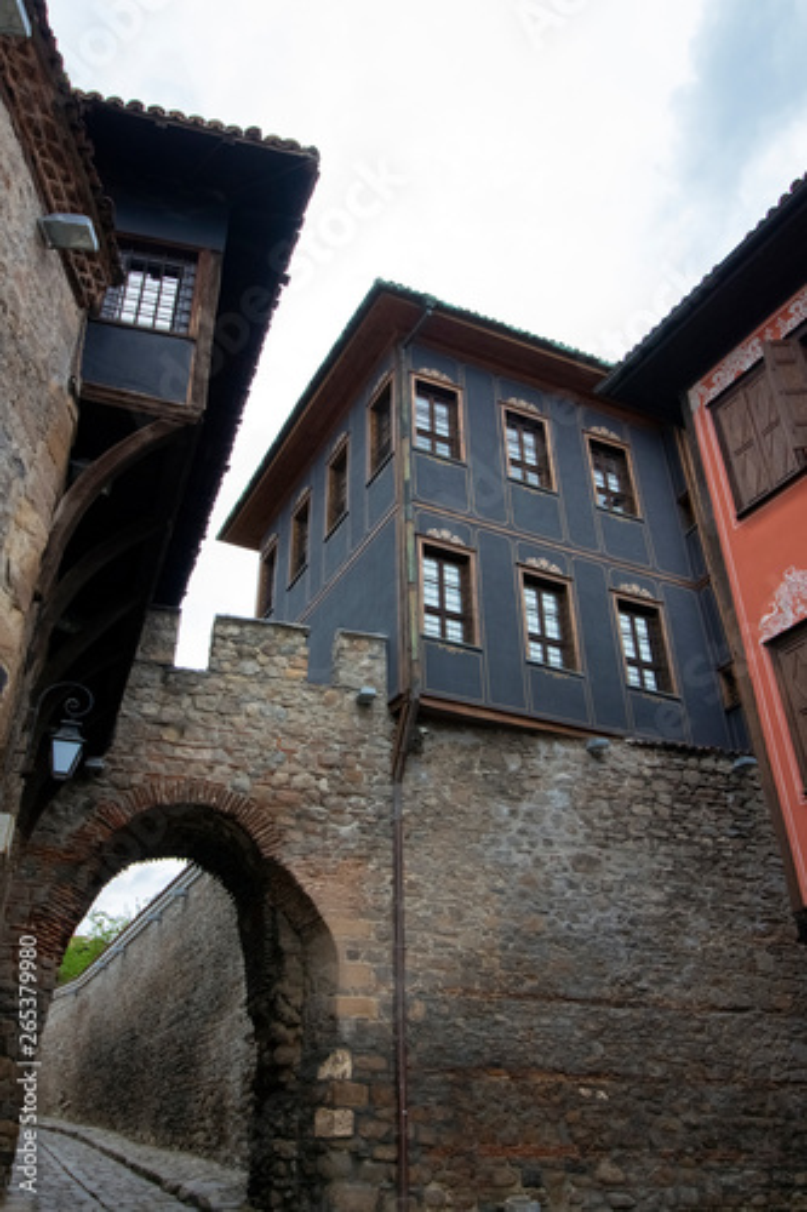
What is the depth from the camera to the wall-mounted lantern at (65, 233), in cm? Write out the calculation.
Edges: (39, 229), (96, 235)
Real size across the view ~ 32.1 cm
Size in the image = sqrt((96 - 39)**2 + (235 - 229)**2) = 57 px
Focal length ~ 960 px
Distance from the camera = focal length * real size / size in the image = 960 * 32.1 / 57 = 540.6 cm
